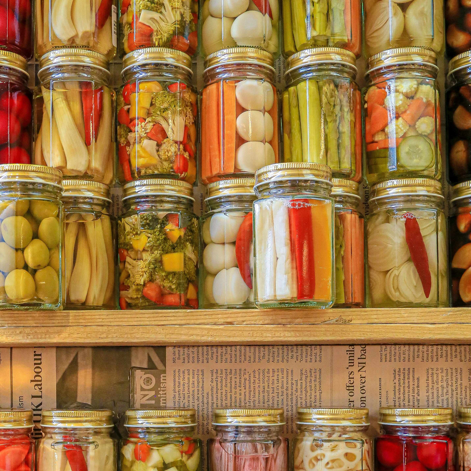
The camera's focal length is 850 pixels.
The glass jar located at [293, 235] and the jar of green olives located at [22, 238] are 0.213 metres apart.
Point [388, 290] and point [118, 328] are 0.233 metres apart.
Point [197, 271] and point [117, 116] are 0.158 metres apart.
